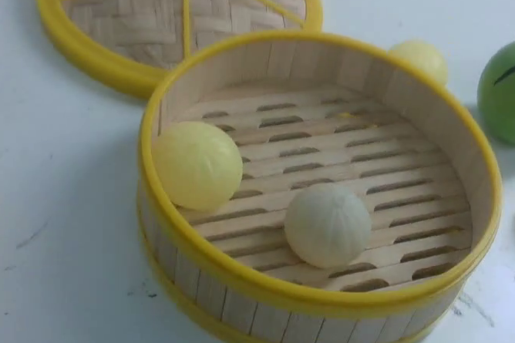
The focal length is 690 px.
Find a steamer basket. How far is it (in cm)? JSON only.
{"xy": [332, 116], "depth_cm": 48.9}
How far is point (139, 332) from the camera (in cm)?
39.6
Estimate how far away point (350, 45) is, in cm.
47.6
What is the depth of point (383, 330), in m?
0.387
